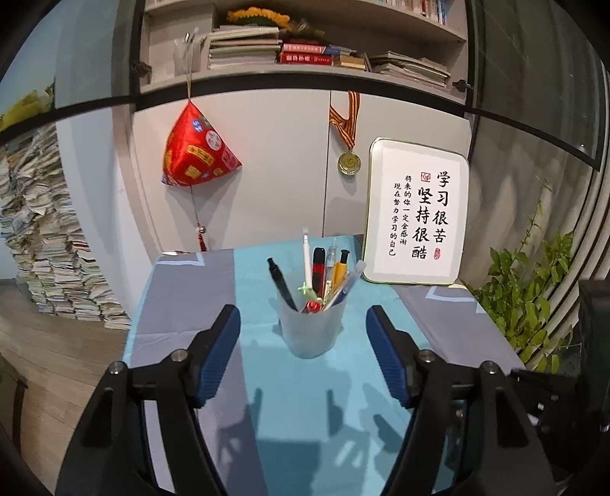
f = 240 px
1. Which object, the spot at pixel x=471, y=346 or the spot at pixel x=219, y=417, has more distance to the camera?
spot at pixel x=471, y=346
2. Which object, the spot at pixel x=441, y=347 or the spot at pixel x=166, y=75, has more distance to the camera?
spot at pixel x=166, y=75
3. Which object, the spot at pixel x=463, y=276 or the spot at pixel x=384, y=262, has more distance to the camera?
spot at pixel x=463, y=276
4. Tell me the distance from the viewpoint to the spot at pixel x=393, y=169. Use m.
0.346
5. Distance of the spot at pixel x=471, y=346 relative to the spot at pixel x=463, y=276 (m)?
0.718
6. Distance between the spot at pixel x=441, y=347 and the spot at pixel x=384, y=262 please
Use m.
0.168
